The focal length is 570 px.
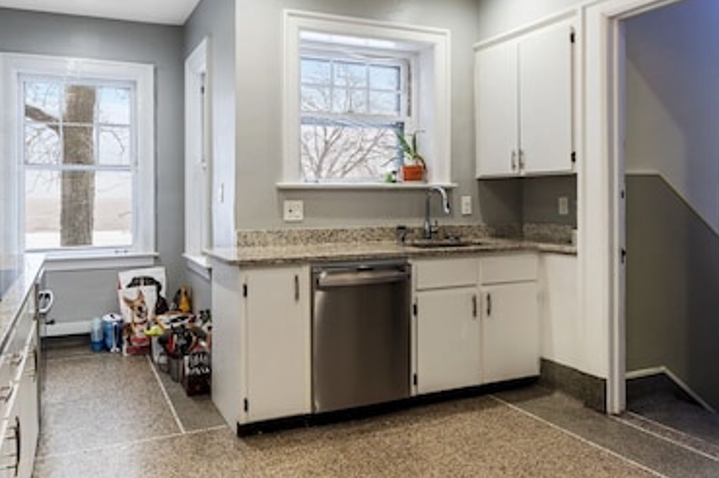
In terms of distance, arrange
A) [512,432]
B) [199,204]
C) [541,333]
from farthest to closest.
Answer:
[199,204], [541,333], [512,432]

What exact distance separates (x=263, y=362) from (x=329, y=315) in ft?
1.39

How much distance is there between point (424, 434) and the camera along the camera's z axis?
3.06m

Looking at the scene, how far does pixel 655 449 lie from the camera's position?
2.95 m

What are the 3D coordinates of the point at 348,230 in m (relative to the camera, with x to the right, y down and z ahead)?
(-0.08, -0.06, 3.82)

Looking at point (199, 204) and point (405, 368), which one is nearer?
point (405, 368)

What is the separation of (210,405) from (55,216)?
92.9 inches

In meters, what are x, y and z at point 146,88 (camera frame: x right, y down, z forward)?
(-1.83, -1.29, 4.72)

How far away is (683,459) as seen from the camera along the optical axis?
285 centimetres

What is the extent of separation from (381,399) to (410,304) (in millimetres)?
553

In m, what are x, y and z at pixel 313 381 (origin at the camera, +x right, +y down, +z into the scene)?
(-0.25, 0.75, 3.09)

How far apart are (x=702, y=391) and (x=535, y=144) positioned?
1.98 meters

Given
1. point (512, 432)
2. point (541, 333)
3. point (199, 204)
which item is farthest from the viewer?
point (199, 204)

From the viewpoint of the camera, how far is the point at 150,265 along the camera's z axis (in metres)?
4.82

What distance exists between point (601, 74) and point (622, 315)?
1.38 metres

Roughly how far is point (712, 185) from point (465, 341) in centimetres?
205

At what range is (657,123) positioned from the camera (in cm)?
384

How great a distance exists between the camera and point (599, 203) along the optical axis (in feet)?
11.1

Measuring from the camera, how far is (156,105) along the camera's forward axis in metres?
4.75

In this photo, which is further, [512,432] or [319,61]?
[319,61]

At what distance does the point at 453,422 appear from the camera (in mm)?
3222

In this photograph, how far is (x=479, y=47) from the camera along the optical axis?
163 inches

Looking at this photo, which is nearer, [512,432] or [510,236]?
[512,432]
